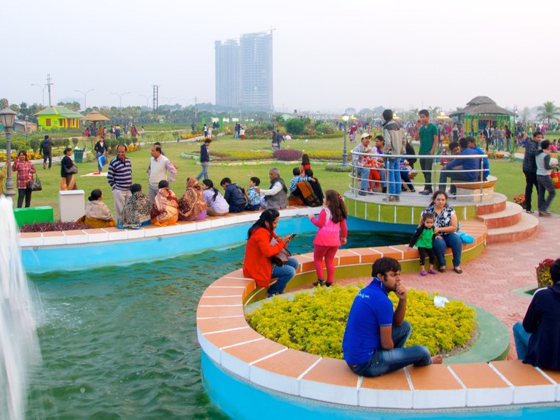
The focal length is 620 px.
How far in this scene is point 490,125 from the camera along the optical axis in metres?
35.9

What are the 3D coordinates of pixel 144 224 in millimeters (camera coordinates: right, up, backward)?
(-2367, -260, -10808)

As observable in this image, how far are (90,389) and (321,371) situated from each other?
2345mm

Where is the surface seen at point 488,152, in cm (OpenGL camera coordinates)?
(1026, 286, -3005)

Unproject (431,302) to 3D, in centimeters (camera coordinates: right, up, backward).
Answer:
(163, -99, -657)

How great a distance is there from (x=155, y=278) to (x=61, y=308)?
5.50 feet

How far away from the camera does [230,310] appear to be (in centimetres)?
636

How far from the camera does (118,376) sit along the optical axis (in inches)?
239

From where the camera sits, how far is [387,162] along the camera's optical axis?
38.2ft

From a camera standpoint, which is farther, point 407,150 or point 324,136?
point 324,136

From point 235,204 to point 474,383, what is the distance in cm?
798

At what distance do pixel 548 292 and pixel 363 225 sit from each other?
7.98 metres

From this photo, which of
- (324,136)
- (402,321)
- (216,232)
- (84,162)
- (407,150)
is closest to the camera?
(402,321)

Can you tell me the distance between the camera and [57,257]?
32.5 ft

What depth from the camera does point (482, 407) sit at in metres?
4.50

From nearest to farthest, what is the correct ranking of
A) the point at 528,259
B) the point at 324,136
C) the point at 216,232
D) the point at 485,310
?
the point at 485,310, the point at 528,259, the point at 216,232, the point at 324,136

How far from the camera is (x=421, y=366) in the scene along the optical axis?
4861 mm

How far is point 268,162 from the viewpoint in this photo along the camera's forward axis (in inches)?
985

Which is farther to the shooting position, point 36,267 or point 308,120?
point 308,120

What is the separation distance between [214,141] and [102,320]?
35.6m

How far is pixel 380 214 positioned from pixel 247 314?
558cm

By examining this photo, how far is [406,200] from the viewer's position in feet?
38.7

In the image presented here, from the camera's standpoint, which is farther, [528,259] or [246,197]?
[246,197]
